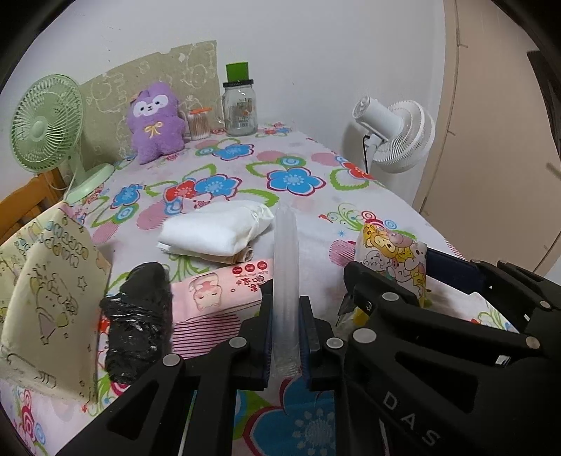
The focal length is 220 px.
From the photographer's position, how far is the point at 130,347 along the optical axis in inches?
4.01

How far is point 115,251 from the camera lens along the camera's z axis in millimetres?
205

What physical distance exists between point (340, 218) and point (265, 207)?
88 mm

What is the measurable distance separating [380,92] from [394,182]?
525mm

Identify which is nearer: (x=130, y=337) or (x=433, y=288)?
(x=130, y=337)

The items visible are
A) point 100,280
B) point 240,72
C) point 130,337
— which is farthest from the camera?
point 240,72

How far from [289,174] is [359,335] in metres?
0.282

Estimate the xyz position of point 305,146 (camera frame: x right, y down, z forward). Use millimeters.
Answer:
(45, -196, 399)

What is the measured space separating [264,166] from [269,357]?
0.308 meters

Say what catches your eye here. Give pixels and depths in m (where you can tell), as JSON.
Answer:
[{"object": "folded white cloth", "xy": [217, 235], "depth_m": 0.148}, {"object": "yellow-green printed paper bag", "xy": [53, 298]}, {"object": "purple plush toy", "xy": [156, 126], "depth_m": 0.372}, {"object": "clear plastic sleeve", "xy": [286, 267]}]

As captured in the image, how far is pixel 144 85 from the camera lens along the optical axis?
367 mm

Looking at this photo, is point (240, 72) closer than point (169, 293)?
No

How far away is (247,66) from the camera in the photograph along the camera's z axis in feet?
1.182

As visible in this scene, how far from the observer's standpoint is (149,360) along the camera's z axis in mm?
105

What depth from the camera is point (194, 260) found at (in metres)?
0.195

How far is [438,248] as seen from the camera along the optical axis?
0.198 meters

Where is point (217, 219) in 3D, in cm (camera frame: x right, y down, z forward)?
(-4.8, -1.9, 15.3)

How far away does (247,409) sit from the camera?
0.350ft
